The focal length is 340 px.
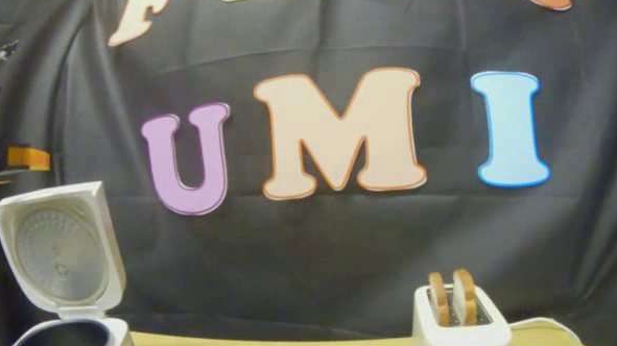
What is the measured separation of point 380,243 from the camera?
2.390 ft

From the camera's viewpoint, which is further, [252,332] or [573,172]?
[252,332]

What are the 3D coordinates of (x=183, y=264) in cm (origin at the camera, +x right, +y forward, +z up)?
(-33.8, 81.1, -25.2)

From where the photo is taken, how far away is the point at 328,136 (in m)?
0.754

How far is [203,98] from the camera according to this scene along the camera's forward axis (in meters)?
0.804

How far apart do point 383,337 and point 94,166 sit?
0.945m

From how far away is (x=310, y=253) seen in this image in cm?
76.0

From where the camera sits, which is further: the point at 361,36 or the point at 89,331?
the point at 361,36

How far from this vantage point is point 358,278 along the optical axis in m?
0.739

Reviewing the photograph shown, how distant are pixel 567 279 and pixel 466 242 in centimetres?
29.4

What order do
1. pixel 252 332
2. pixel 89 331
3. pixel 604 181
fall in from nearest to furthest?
1. pixel 89 331
2. pixel 604 181
3. pixel 252 332

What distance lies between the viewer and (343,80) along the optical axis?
758 millimetres

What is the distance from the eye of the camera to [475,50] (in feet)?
2.337

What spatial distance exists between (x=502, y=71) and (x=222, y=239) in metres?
0.831

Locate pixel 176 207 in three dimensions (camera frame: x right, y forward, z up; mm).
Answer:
(-341, 816, -86)

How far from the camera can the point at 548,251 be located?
0.605 meters

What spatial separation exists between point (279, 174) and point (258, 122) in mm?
150

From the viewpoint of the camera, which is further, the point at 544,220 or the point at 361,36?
the point at 361,36

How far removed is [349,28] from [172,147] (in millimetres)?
544

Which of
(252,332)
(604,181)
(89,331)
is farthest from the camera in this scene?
(252,332)

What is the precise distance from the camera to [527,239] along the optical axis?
0.621 m

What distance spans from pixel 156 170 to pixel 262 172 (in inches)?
11.81

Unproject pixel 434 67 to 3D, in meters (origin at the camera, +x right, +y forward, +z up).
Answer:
(0.282, 0.726, 0.299)
